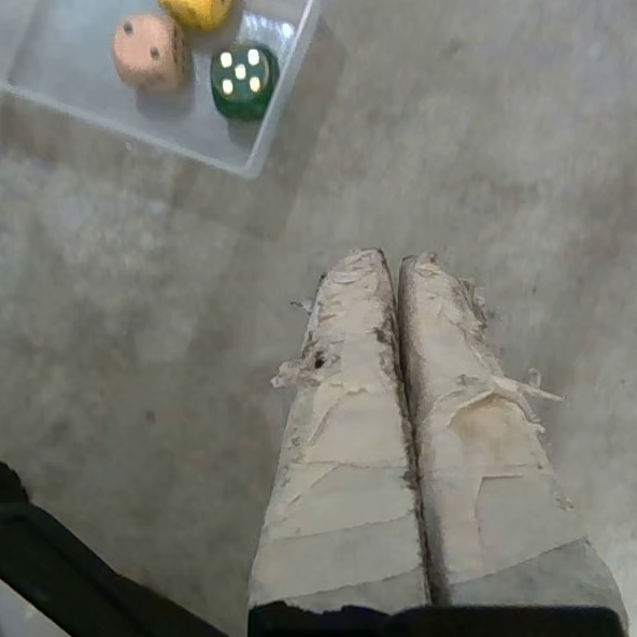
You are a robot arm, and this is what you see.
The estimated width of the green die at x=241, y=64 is 51 mm.
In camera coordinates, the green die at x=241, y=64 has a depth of 536 mm.
